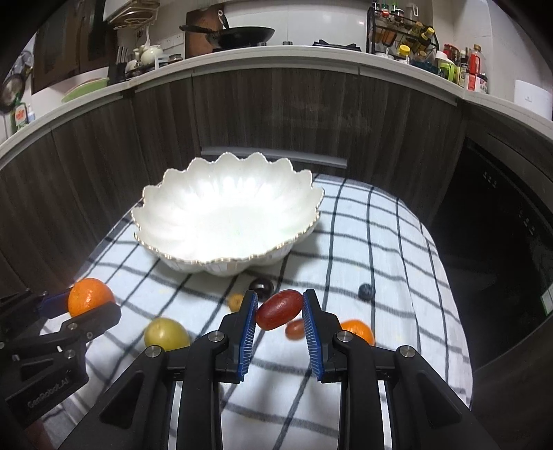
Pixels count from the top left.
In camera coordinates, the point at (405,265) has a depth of 272 mm.
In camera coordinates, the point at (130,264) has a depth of 269 mm.
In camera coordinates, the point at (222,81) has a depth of 585 mm.
